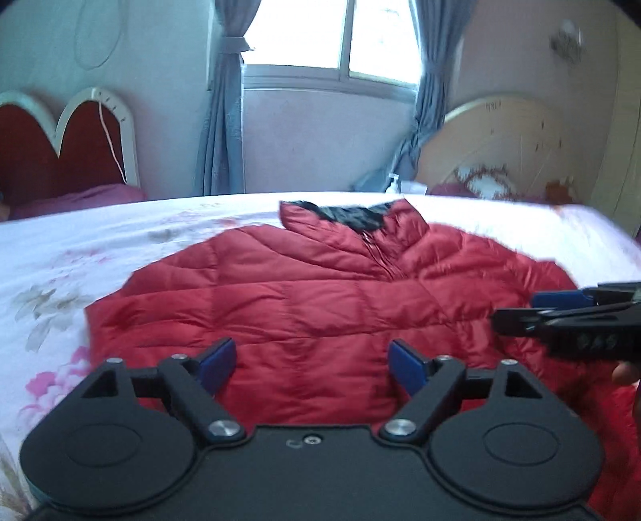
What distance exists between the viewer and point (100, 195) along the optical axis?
95.6 cm

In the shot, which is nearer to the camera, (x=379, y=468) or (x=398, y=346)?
(x=379, y=468)

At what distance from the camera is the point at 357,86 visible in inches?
43.26

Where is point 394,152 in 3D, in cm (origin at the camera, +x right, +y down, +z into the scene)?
(39.7, -55.4, 128.4)

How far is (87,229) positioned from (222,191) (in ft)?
2.580

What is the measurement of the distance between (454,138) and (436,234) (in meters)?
1.174

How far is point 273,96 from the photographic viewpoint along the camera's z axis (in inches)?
41.45

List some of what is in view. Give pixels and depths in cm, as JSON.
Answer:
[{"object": "white floral sheet", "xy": [60, 280], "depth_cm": 24.3}, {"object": "red quilted jacket", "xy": [304, 304], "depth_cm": 21.2}]

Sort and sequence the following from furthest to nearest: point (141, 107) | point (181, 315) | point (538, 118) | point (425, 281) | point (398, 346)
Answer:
point (538, 118), point (141, 107), point (425, 281), point (181, 315), point (398, 346)

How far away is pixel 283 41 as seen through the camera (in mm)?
948

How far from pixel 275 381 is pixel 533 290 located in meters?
0.275

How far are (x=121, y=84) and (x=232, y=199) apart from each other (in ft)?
3.173

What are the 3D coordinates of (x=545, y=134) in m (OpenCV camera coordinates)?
(1.397, -0.809, 1.214)

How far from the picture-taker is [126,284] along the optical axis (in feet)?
0.752

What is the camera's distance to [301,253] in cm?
27.7

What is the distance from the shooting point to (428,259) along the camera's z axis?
0.294 meters

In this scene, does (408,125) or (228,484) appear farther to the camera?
(408,125)

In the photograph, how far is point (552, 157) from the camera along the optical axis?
1307 millimetres
